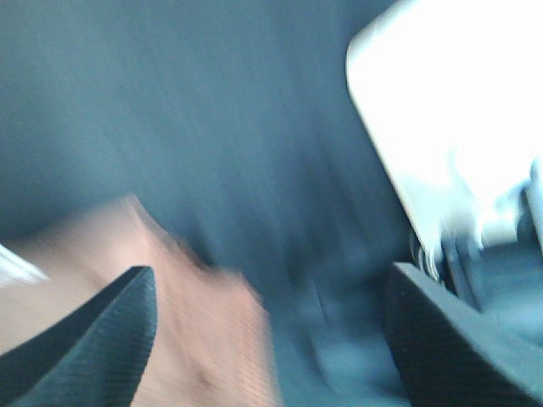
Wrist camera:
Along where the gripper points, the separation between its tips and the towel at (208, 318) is 0.13 meters.
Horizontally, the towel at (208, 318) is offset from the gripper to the left.
